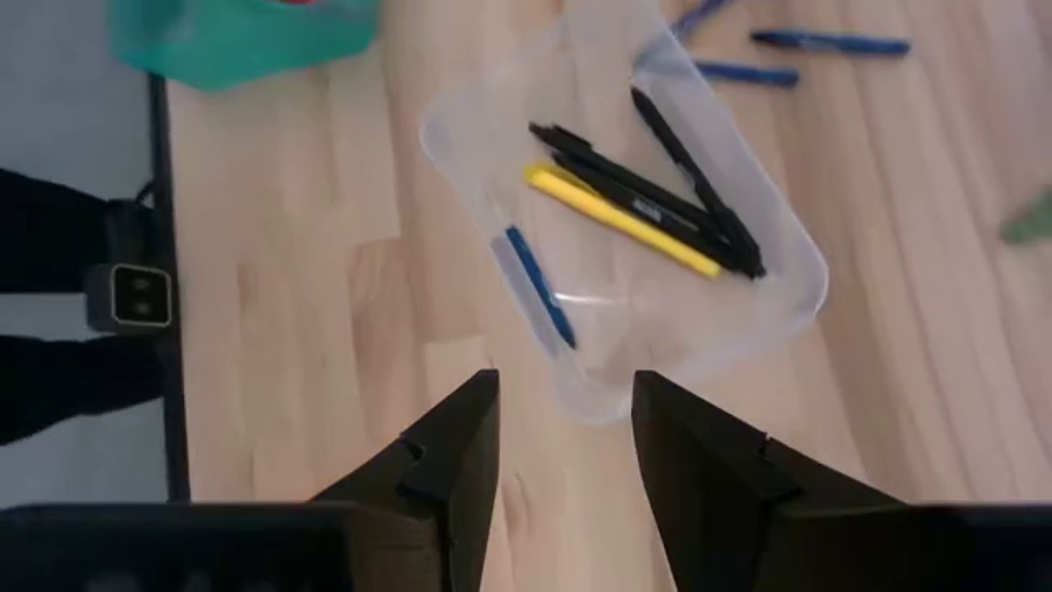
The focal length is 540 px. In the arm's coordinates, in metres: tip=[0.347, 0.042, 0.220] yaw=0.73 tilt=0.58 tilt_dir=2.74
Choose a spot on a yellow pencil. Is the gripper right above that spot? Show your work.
Yellow pencil: pixel (553, 180)
Where the gripper would land: (637, 386)
Offset right in the picture: about -0.048 m
Offset up in the picture: about 0.129 m
Picture right, in the arm's axes = (cos(yaw), sin(yaw)) = (cos(0.73), sin(0.73)) = (0.745, 0.667)
Picture up, in the arm's axes = (-sin(yaw), cos(yaw)) = (-0.667, 0.745)
Move = offset right * picture right + offset up * picture up = -0.048 * (0.745, 0.667) + 0.129 * (-0.667, 0.745) = (-0.122, 0.064) m
New position = tip + move = (0.347, 0.042) + (-0.122, 0.064) = (0.225, 0.106) m
Distance to move = sqrt((-0.122)^2 + 0.064^2) = 0.138 m
Lined up (within 0.02 m)? 0.138 >= 0.02, so no
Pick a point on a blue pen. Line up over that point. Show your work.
Blue pen: pixel (783, 38)
Where the gripper would land: (637, 386)
Offset right in the picture: about 0.094 m
Offset up in the picture: about 0.210 m
Picture right, in the arm's axes = (cos(yaw), sin(yaw)) = (cos(0.73), sin(0.73)) = (0.745, 0.667)
Picture up, in the arm's axes = (-sin(yaw), cos(yaw)) = (-0.667, 0.745)
Move = offset right * picture right + offset up * picture up = 0.094 * (0.745, 0.667) + 0.210 * (-0.667, 0.745) = (-0.070, 0.219) m
New position = tip + move = (0.347, 0.042) + (-0.070, 0.219) = (0.277, 0.261) m
Distance to move = sqrt((-0.070)^2 + 0.219^2) = 0.230 m
Lined up to begin with (within 0.02 m)? 0.230 >= 0.02, so no
